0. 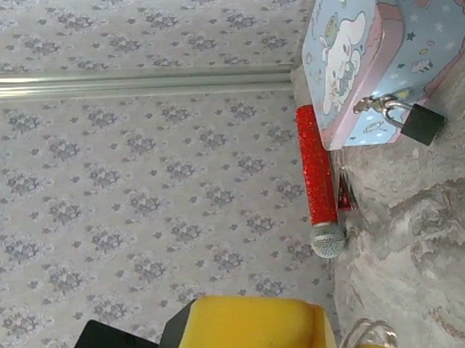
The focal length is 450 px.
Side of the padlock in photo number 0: right.
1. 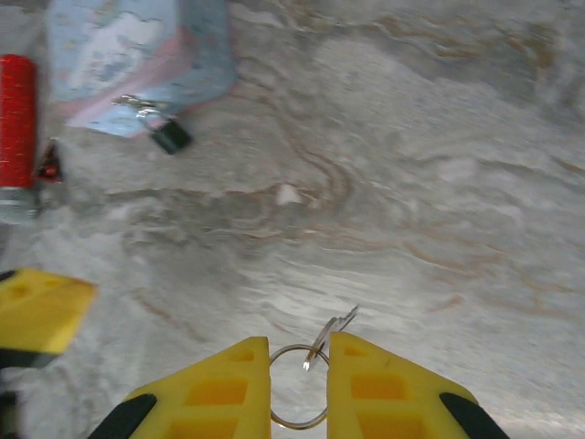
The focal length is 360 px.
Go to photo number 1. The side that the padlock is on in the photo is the left.
